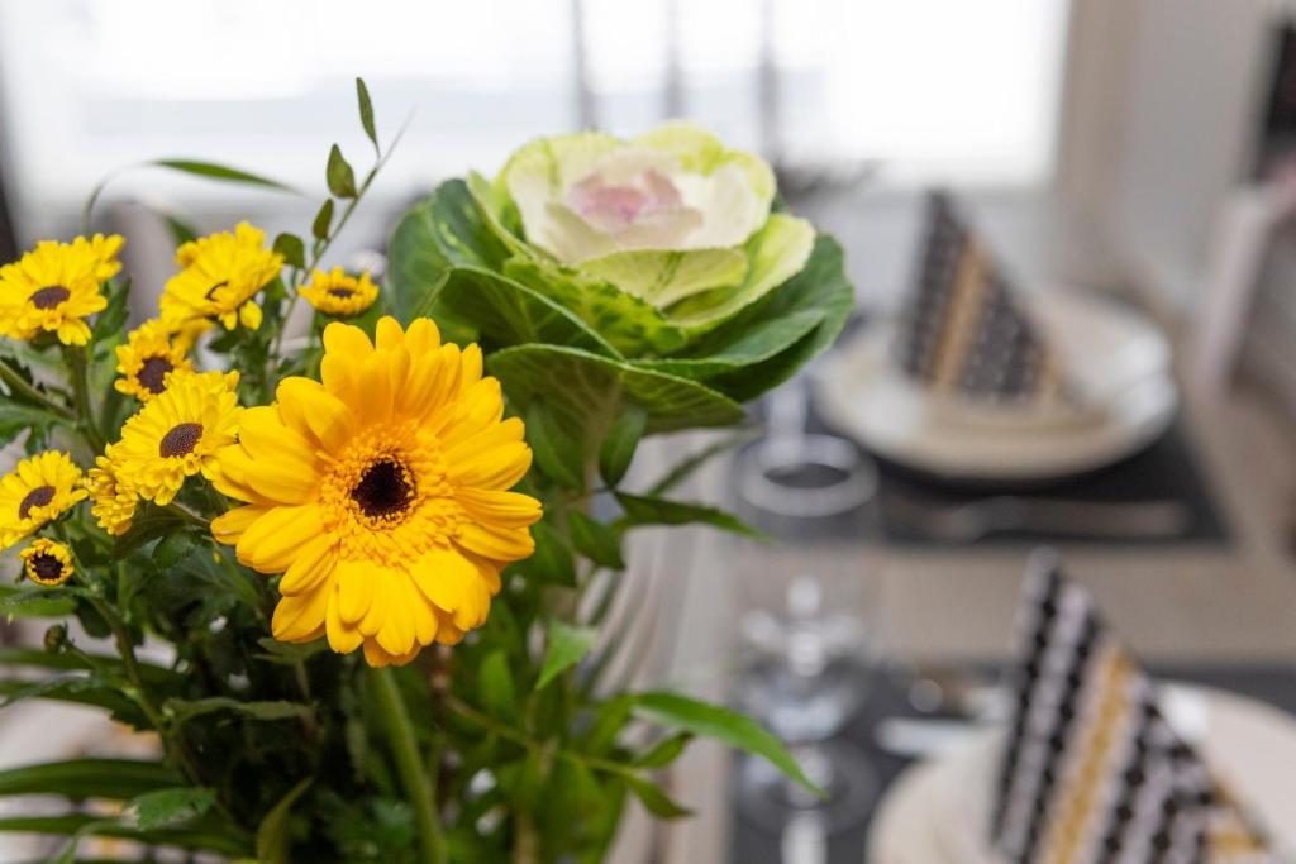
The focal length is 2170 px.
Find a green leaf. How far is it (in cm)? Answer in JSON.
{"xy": [606, 391], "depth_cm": 80.7}
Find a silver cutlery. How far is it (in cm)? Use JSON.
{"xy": [1044, 519], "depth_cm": 146.2}
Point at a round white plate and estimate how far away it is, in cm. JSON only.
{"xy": [1013, 434], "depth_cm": 149.8}
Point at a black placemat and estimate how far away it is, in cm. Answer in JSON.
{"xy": [1102, 485], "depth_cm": 148.4}
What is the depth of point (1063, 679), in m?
1.09
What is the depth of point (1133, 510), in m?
1.47
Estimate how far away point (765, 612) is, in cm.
123.6
